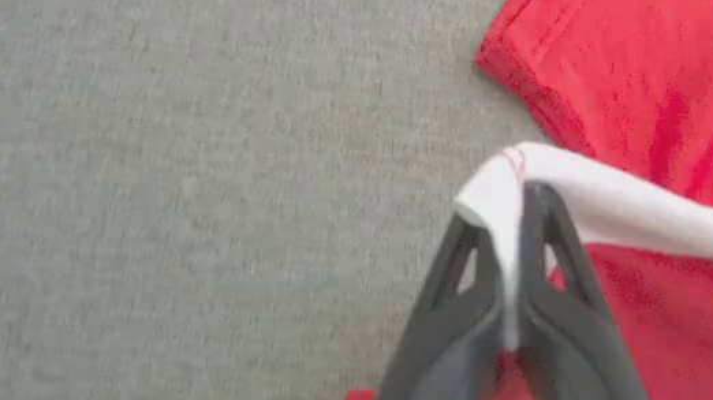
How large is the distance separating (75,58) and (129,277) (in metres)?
0.075

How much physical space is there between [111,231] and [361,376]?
0.263ft

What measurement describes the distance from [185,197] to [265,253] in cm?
2.9

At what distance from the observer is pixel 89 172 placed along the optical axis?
0.683ft

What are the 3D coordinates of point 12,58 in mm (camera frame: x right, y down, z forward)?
(-103, -44, 222)

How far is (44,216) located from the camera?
0.202 m

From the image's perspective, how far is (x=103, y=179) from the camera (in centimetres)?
20.7

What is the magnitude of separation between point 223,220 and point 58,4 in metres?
0.093

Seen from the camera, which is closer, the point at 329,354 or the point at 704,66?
the point at 329,354

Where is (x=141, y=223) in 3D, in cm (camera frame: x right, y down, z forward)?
(-5.9, 0.6, 20.3)

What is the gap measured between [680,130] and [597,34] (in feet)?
0.166

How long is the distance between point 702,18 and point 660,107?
2.22 inches

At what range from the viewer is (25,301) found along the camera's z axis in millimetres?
193

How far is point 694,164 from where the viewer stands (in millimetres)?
218

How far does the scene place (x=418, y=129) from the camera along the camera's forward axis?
223 mm

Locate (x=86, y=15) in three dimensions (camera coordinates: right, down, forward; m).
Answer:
(-0.086, -0.060, 0.231)

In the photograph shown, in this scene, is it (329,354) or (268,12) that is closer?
(329,354)

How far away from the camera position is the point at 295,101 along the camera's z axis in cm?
22.4

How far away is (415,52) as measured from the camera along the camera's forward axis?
0.779ft

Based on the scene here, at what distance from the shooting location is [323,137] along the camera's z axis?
0.219 m
